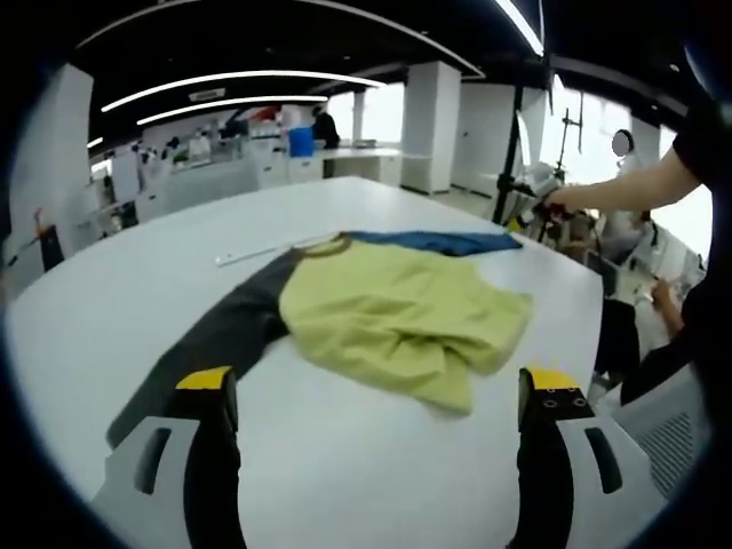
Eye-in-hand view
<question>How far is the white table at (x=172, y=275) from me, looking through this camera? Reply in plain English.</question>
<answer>Estimated at 36.4 centimetres.</answer>
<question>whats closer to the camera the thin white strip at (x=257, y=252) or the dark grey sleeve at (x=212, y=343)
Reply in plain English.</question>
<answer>Going with the dark grey sleeve.</answer>
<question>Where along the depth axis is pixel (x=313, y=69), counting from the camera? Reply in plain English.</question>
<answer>It's about 366.2 centimetres away.</answer>
